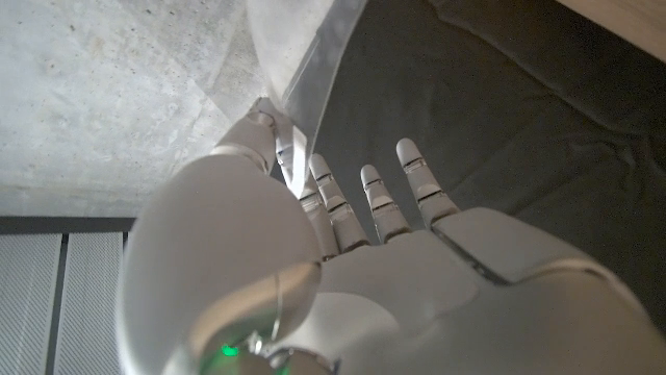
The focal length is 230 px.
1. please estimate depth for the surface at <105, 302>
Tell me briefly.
99.2 centimetres.
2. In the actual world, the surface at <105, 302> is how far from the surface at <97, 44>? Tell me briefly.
Just about 93.4 centimetres.
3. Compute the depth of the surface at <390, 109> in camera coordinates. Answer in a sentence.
I'd estimate 57.5 centimetres.
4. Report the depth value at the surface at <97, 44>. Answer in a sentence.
The camera is 64.8 centimetres from the surface at <97, 44>.
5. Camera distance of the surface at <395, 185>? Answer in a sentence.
The surface at <395, 185> sits about 54.3 centimetres away.
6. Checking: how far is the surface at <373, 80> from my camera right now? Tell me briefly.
Somewhere near 62.4 centimetres.
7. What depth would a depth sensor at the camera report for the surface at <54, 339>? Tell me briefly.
Around 87.5 centimetres.
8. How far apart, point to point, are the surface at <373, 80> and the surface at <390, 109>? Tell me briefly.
Approximately 10.6 centimetres.
